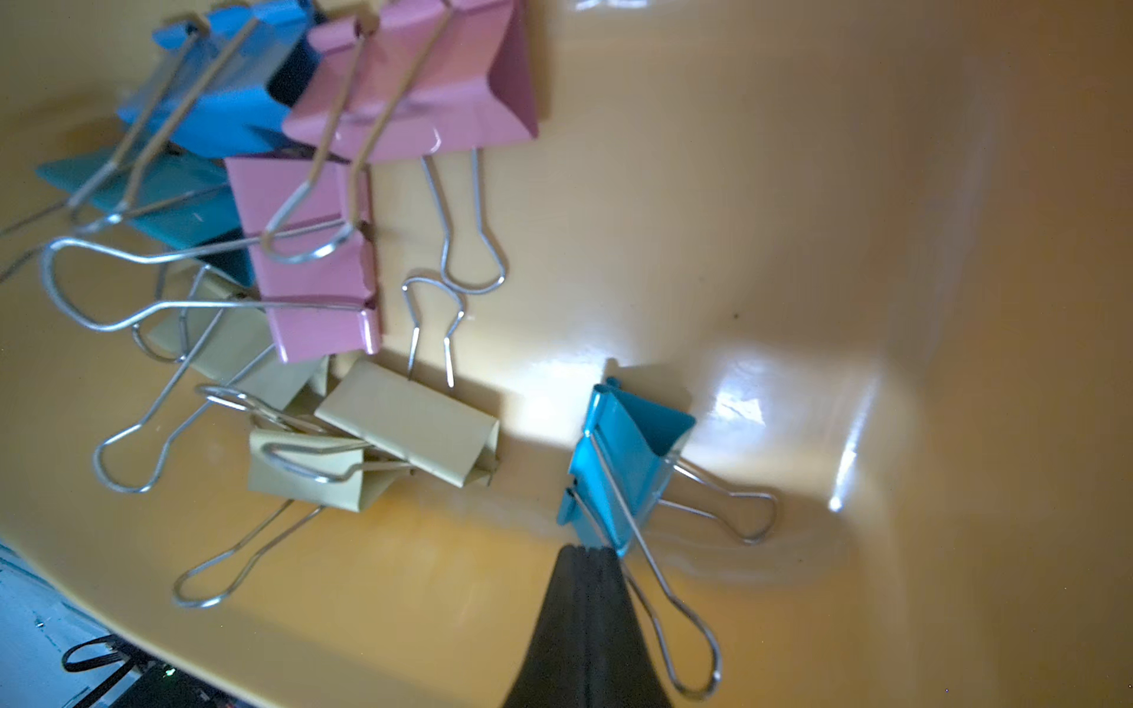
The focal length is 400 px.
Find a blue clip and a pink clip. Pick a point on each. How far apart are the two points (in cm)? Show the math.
Blue clip: at (639, 431), depth ≈ 9.8 cm
Pink clip: at (313, 333), depth ≈ 11.6 cm
Difference in the image plane ≈ 9.6 cm
Depth difference = 11.6 − 9.8 = 1.8 cm
Distance = √(difference in the image plane² + depth difference²) = √(9.6² + 1.8²) = 9.8 cm
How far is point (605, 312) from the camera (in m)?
0.10
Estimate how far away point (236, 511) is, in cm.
13.1
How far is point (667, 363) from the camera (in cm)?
10.6
